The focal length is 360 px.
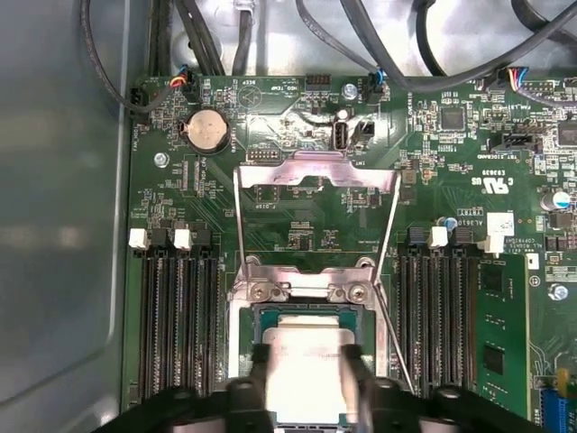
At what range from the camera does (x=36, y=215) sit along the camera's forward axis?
4.69 inches

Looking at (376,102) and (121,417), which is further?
(376,102)

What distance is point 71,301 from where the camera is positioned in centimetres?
13.9

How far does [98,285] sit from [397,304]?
137 mm

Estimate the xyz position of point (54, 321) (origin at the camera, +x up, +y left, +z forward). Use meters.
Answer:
(-0.037, 0.084, 0.129)

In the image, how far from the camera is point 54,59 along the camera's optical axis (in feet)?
0.416

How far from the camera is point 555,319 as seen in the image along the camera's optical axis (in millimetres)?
170

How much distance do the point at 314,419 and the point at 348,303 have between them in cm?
5.5

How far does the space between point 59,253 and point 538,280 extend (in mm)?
211

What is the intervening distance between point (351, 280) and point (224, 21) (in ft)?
0.529

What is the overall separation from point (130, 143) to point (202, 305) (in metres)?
0.089

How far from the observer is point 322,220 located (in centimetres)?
17.6

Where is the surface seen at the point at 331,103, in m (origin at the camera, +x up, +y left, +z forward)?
(0.059, -0.023, 0.181)

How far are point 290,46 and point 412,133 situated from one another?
0.083 meters

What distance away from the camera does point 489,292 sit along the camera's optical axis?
15.6 centimetres

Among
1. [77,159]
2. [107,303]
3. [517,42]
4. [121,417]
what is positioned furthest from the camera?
[517,42]

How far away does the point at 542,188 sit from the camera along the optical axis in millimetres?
175

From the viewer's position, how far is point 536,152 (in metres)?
0.175

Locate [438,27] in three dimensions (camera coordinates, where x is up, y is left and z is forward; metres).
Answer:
(0.107, -0.084, 0.196)

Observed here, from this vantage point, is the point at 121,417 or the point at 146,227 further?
the point at 146,227

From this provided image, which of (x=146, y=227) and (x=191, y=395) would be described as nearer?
(x=191, y=395)

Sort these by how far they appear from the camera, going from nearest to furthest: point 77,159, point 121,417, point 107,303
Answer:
point 121,417, point 77,159, point 107,303

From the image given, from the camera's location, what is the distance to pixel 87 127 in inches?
5.85
